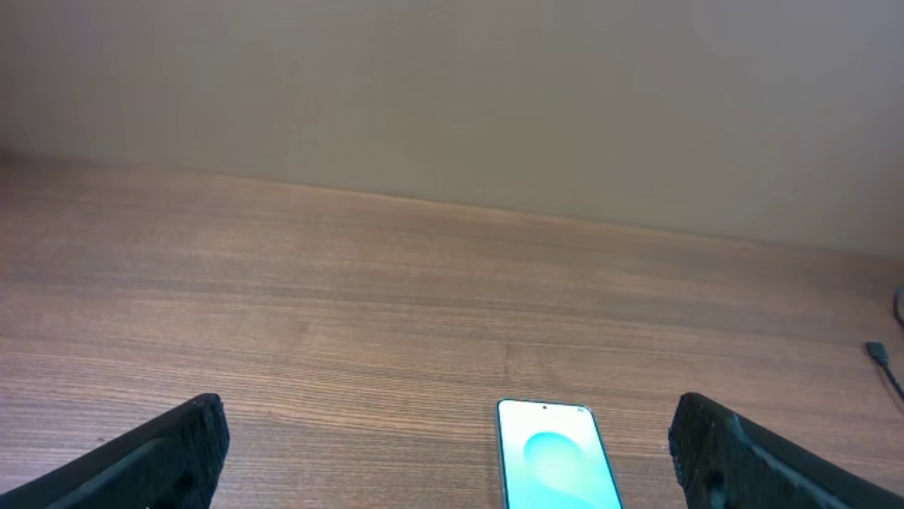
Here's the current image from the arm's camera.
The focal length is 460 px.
**Question:** The phone closer than 0.3 metres to the fingertips?
**Answer:** yes

